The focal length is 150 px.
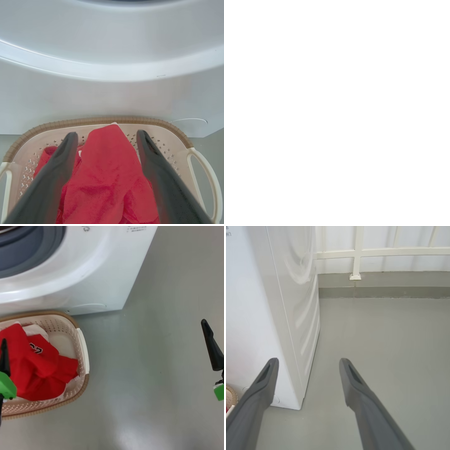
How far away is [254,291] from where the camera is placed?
0.582 feet

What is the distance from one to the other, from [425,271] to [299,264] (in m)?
1.000

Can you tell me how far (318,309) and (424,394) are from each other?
443 mm

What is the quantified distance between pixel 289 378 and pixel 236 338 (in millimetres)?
130

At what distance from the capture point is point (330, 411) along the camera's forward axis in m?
0.426

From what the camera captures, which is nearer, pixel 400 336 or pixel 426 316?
pixel 400 336

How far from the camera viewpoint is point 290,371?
29.7 cm

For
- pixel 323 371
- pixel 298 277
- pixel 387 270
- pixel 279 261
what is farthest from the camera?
pixel 387 270

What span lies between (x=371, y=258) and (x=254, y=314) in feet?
3.257

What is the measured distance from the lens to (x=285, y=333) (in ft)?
0.862

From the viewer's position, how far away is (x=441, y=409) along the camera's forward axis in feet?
1.464

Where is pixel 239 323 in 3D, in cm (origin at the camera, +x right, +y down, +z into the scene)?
(-15.2, -2.2, 21.2)

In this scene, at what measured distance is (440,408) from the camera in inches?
17.66

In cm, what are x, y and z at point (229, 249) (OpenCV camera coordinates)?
(-11.9, -10.0, 14.6)

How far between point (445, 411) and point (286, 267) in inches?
20.14

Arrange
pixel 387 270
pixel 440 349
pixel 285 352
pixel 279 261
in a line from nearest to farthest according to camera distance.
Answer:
pixel 279 261 < pixel 285 352 < pixel 440 349 < pixel 387 270

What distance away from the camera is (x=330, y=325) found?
0.748 meters

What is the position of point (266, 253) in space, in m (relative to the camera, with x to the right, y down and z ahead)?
(-0.090, -0.109, 0.178)

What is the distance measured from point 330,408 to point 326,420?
0.035 metres

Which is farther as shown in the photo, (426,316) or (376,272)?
(376,272)

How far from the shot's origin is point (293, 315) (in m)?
0.302

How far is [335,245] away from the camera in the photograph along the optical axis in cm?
87.4
